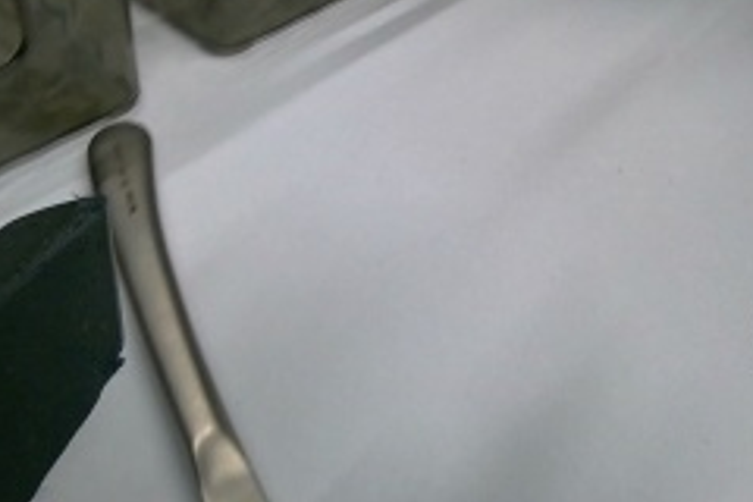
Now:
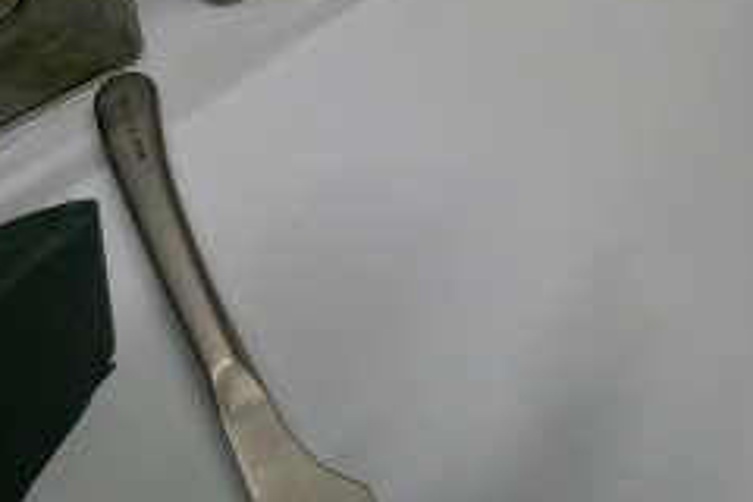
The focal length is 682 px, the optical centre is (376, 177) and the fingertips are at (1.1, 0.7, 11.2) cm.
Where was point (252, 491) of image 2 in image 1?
out of view
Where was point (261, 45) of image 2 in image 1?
[258, 98]
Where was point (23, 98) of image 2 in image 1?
[15, 143]
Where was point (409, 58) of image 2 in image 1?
[404, 117]
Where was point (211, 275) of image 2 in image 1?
[197, 335]
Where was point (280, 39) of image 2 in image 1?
[277, 93]
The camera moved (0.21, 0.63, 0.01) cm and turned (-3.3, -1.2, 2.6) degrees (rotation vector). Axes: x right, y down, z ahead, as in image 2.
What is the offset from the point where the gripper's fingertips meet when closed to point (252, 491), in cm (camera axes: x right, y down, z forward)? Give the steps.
In image 1: out of view, so can't triangulate
Depth by eye ≈ 12.9 cm
Right of the camera = (x − centre x) × depth ÷ focal length = (252 − 376) × 12.9 ÷ 682 = -2.3 cm
Down from the camera = (y − centre y) × depth ÷ focal length = (491 − 177) × 12.9 ÷ 682 = 5.9 cm
Offset = (right, down, depth) − fingertips = (-2.3, 5.9, 12.9) − (1.1, 0.7, 11.2) = (-3.4, 5.2, 1.7) cm
Between the fingers? no
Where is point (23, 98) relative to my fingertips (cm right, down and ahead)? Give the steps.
In image 1: (15, 143)
Lens distortion: small
With the camera's turn undone = (15, 143) rotated by (3.3, 1.2, -2.6) degrees = (30, 120)
Disparity in y = 120 − 98 = 22 px
Pixels from centre = 120 − 177 = -57 px
Depth = (focal length × move down − pixels from centre × move ahead) ÷ disparity = (682 × 0.63 − (-57) × 0.01) ÷ 22 = (429.66 − (-0.57)) ÷ 22 = 430.23 ÷ 22 = 19.6 cm
Right of the camera = (x − centre x) × depth ÷ focal length = (23 − 376) × 19.6 ÷ 682 = -10.1 cm
Down from the camera = (y − centre y) × depth ÷ focal length = (98 − 177) × 19.6 ÷ 682 = -2.3 cm
Offset = (right, down, depth) − fingertips = (-10.1, -2.3, 19.6) − (1.1, 0.7, 11.2) = (-11.2, -3.0, 8.4) cm
Between the fingers? no
